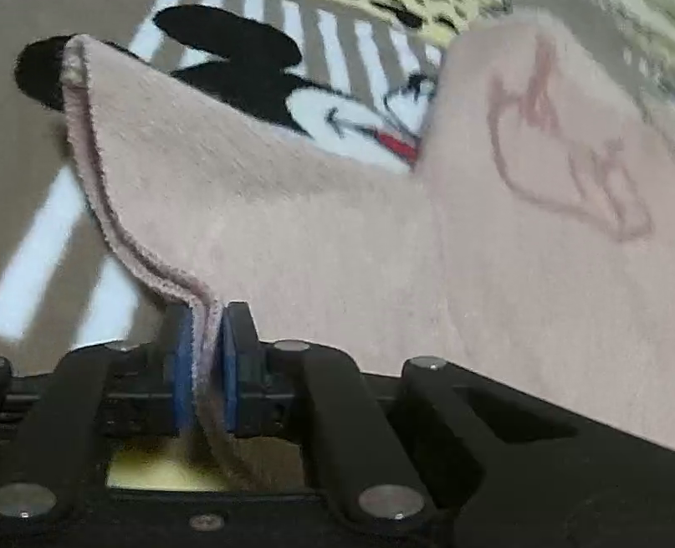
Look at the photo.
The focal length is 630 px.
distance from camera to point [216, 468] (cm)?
12.8 cm

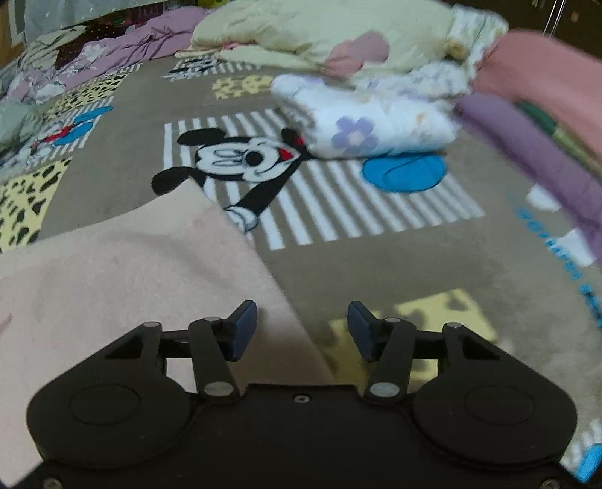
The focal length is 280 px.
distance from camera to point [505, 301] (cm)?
20.6 cm

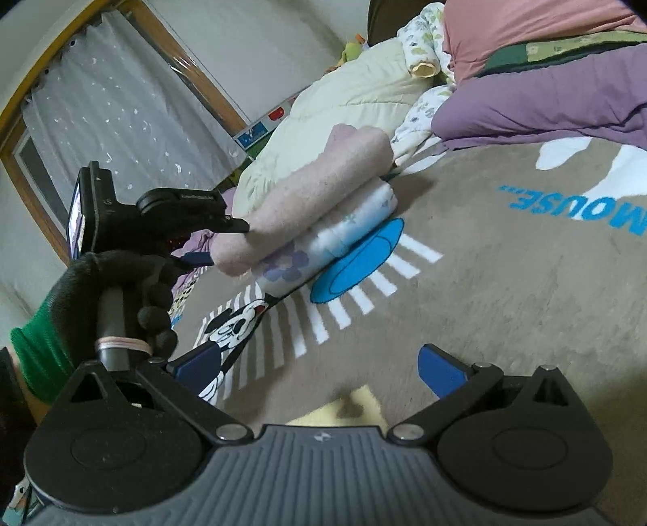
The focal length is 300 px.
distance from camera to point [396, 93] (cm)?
61.3 cm

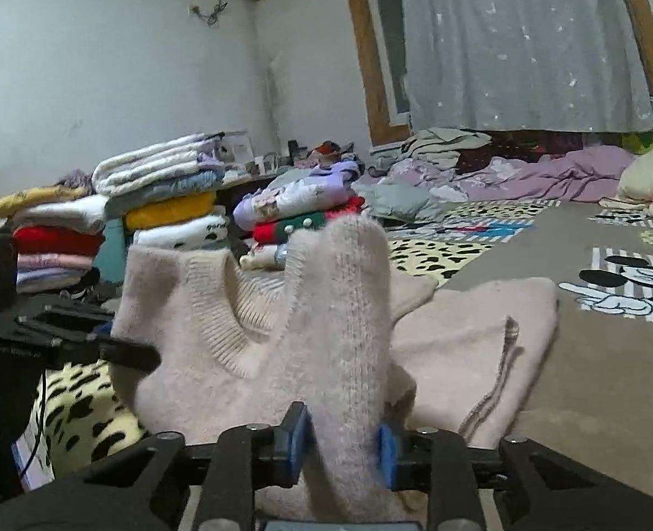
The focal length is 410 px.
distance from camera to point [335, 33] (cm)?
208.6 cm

